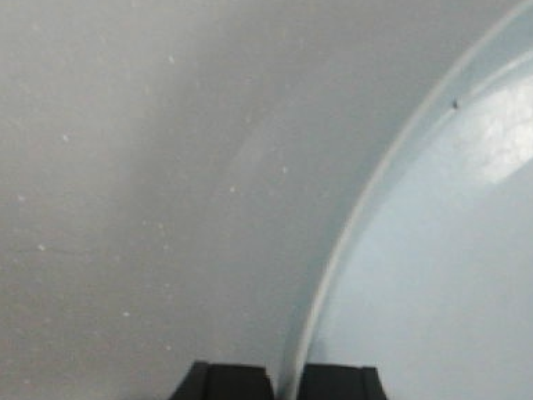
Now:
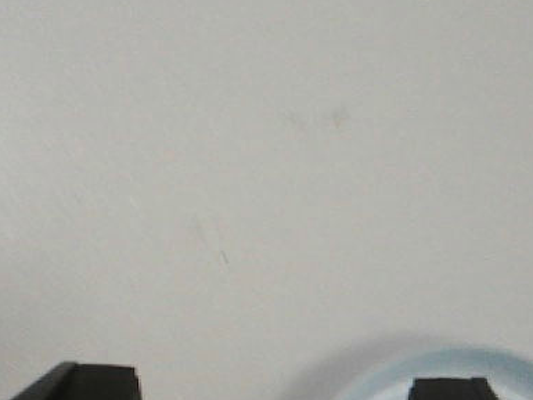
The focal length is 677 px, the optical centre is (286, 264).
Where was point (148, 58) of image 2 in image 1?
out of view
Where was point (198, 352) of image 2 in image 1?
out of view
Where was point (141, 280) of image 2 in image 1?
out of view
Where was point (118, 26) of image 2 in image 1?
out of view
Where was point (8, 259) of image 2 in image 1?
out of view
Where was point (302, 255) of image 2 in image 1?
out of view
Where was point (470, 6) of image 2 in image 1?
out of view
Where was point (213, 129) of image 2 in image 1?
out of view
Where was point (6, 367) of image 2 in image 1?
out of view
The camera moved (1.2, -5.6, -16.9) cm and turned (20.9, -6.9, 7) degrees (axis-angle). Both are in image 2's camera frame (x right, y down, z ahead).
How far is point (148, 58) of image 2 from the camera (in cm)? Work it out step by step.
In image 1: out of view, so can't triangulate
Estimated depth ≈ 34.0 cm
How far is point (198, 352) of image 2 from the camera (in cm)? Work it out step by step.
In image 1: out of view, so can't triangulate
Estimated depth ≈ 31.3 cm
